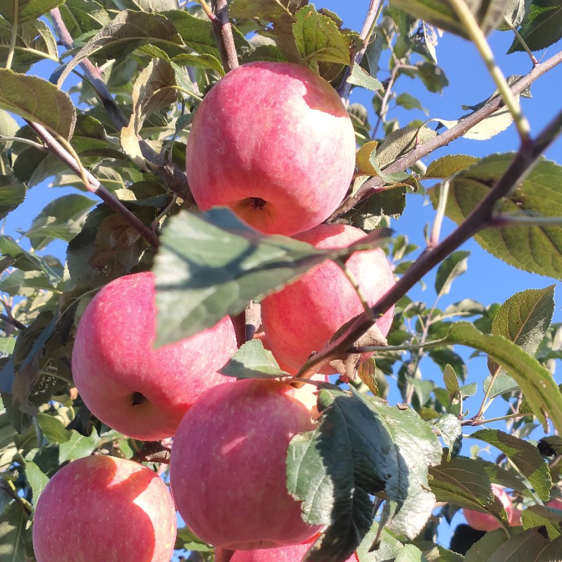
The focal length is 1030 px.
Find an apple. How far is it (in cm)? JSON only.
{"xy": [270, 147], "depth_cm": 50.6}
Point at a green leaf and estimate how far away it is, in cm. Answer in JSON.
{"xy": [360, 471], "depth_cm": 43.0}
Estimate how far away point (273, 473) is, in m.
0.47
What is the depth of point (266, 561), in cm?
53.7
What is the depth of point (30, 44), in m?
0.60
